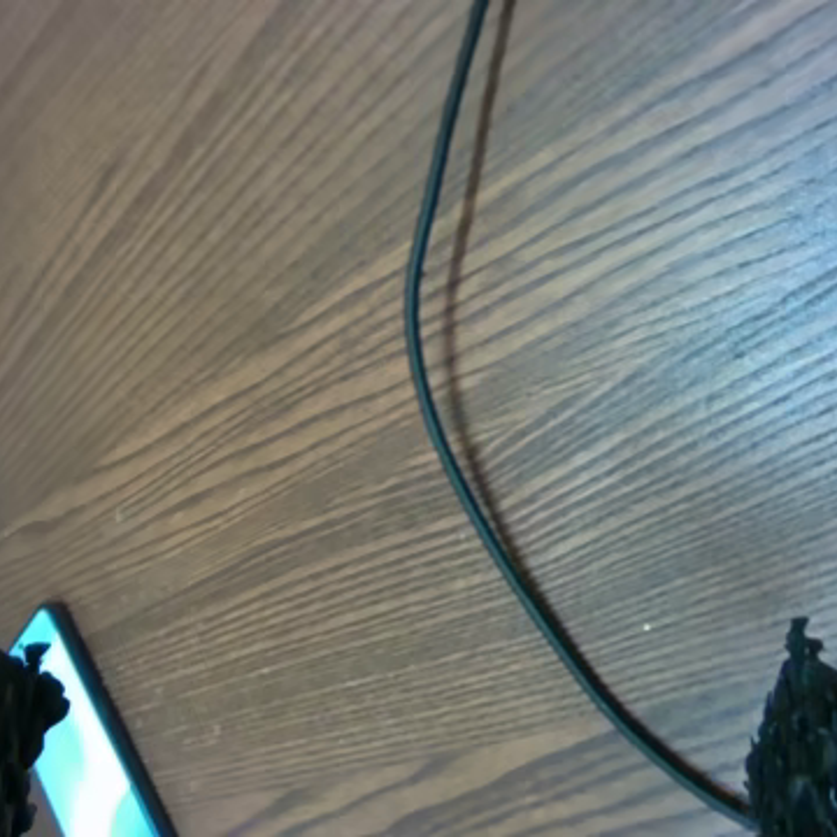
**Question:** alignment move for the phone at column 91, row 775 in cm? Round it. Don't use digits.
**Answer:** left fifteen centimetres and down twenty-four centimetres

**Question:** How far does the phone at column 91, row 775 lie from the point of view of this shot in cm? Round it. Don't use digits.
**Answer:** thirty-six centimetres

